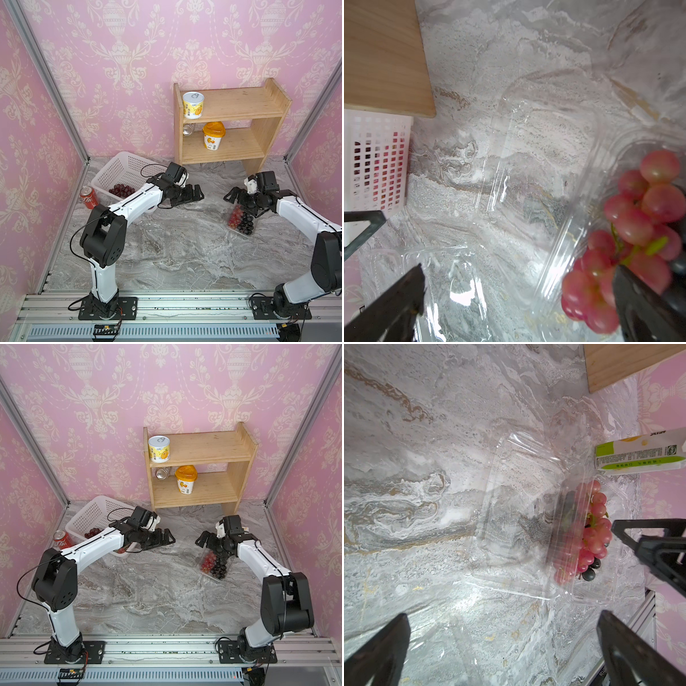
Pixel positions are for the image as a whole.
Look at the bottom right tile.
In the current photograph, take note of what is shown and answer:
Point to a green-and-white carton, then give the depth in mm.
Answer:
(648,456), 304 mm

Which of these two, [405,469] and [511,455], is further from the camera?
[511,455]

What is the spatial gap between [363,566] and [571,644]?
35.2 cm

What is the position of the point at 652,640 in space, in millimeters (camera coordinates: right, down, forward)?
(428, 368, 630)

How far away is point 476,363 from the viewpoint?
208 millimetres

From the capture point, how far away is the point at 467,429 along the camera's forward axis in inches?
8.10

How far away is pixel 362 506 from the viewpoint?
0.151m

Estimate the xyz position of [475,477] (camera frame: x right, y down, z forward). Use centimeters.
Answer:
(-4.6, -4.0, 21.5)

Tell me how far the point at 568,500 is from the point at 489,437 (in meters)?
0.166

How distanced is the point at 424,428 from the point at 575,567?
23.1 cm

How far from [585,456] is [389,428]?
30.3 cm

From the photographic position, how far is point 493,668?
24.6 centimetres

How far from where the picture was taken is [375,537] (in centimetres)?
15.8

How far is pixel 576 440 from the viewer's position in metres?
0.331

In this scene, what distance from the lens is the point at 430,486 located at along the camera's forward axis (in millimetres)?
184

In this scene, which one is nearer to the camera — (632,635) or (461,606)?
(632,635)

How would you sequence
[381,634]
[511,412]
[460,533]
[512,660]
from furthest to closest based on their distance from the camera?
[512,660] > [511,412] > [460,533] > [381,634]

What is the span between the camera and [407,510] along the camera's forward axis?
0.567 feet
